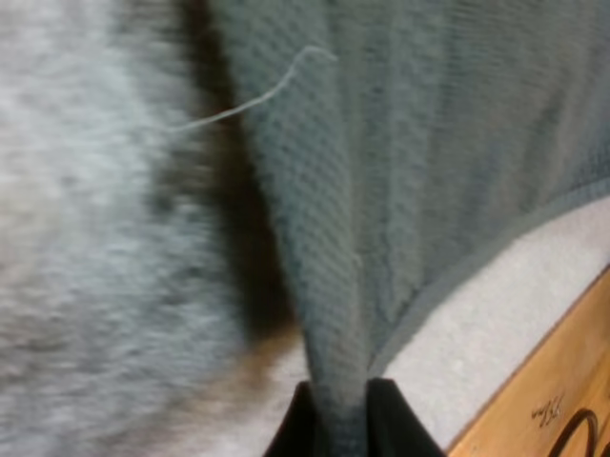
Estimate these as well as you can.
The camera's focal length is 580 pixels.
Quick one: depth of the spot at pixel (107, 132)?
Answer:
7.7 centimeters
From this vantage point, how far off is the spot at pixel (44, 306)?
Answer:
7.8 centimeters
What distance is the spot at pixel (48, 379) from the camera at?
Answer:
8.2 centimeters
